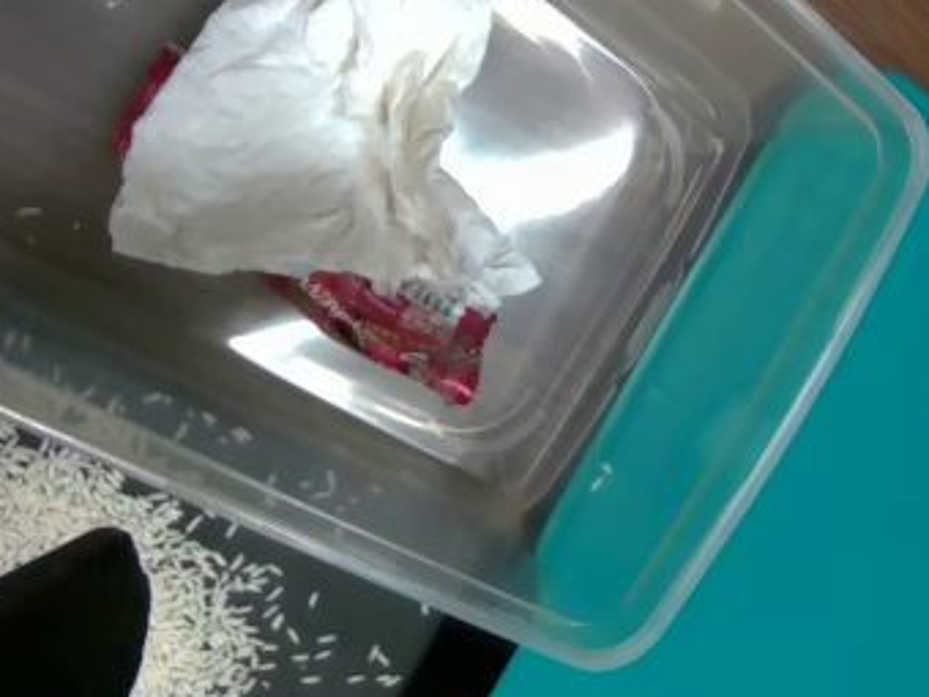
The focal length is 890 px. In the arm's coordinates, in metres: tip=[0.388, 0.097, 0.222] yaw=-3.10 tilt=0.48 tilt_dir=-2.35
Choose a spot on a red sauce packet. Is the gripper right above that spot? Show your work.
Red sauce packet: pixel (411, 329)
Where the gripper would land: (355, 296)
Error right in the picture ≈ 0.018 m
Error up in the picture ≈ -0.012 m
Picture right, in the arm's axes = (cos(yaw), sin(yaw)) = (cos(-3.10), sin(-3.10)) = (-0.999, -0.042)
Picture up, in the arm's axes = (-sin(yaw), cos(yaw)) = (0.042, -0.999)
Move = error right * picture right + error up * picture up = 0.018 * (-0.999, -0.042) + (-0.012) * (0.042, -0.999) = (-0.018, 0.011) m
Target = tip + move = (0.388, 0.097) + (-0.018, 0.011) = (0.370, 0.108) m
Length of the move = sqrt((-0.018)^2 + 0.011^2) = 0.021 m
Lined up (within 0.02 m)? 0.021 >= 0.02, so no
